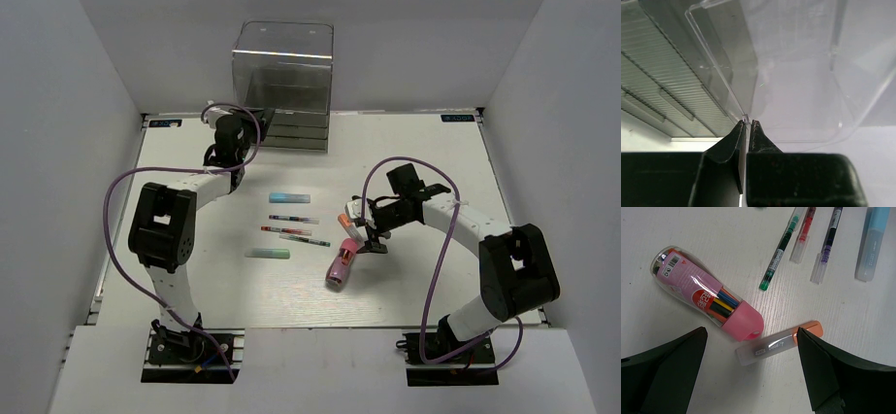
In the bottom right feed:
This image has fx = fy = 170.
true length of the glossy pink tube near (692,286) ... 13.4 centimeters
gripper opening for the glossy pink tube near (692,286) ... 3.7 centimeters
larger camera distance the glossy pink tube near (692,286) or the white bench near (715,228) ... the white bench
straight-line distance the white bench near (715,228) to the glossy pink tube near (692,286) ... 9.7 centimeters
